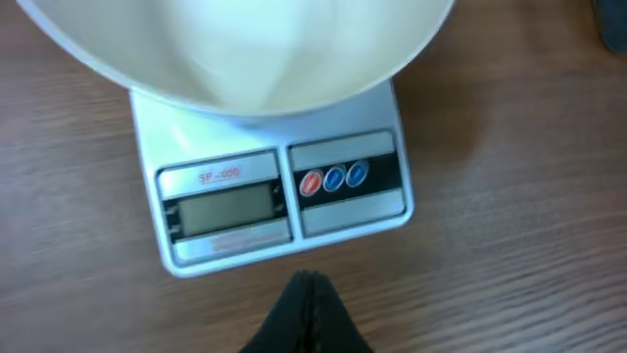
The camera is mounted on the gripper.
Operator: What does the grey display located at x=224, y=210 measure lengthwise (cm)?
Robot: ~5.1 cm
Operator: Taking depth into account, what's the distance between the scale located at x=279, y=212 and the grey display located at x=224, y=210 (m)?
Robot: ~0.031 m
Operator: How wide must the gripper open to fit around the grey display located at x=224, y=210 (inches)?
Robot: ~0.8 in
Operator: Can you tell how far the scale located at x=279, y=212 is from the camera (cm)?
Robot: ~18.5 cm
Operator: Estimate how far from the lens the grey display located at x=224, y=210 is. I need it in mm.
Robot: ~178 mm
